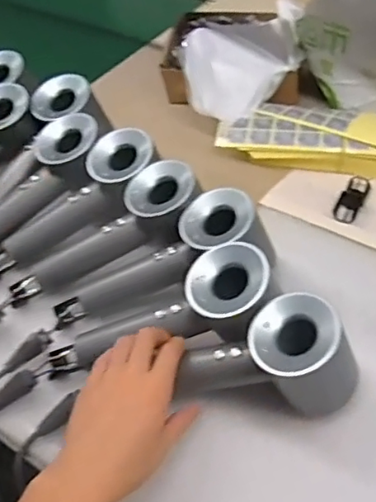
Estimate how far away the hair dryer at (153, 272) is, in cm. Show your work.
Opposite edges: (55, 308), (271, 244)
Actual size ≈ 23.4 cm
Apparent size = √((271 − 55)² + (308 − 244)²) = 225 px
Focal length ≈ 570 px
Distance from the camera = focal length × actual size ÷ apparent size = 570 × 23.4 ÷ 225 = 59.3 cm
